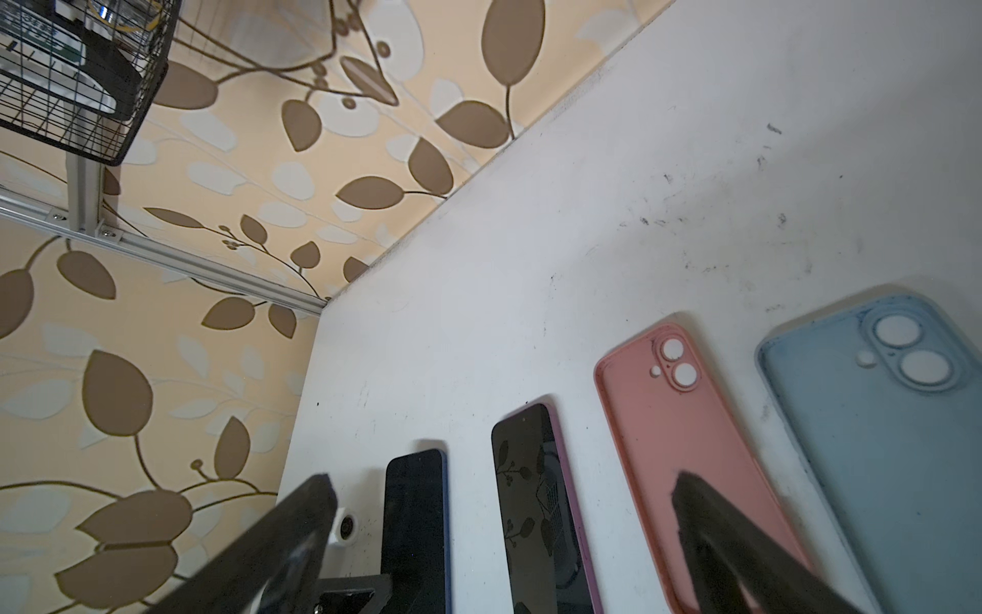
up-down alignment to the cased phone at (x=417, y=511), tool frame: down: 26.0 cm
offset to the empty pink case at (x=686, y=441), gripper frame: right: 11.4 cm, then down: 7.9 cm, then forward: 9.2 cm
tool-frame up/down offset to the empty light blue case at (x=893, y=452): down: 3.9 cm
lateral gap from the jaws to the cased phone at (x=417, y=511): left: 8.8 cm
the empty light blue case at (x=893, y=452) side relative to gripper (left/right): right
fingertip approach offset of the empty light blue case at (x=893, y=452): 4.9 cm
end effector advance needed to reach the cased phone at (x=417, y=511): 16.9 cm
